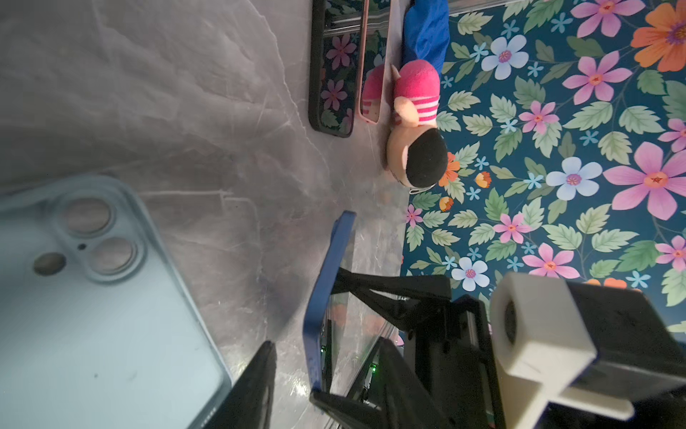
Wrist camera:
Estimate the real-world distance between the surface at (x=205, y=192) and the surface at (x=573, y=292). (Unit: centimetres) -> Approx. 18 centimetres.
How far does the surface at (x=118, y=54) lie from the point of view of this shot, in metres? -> Approx. 0.09 metres.
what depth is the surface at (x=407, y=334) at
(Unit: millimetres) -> Approx. 184 millimetres.
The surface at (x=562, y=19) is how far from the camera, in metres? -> Approx. 0.50 metres.
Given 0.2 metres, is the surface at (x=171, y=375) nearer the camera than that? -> Yes.
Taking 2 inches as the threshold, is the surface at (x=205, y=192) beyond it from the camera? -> Yes.
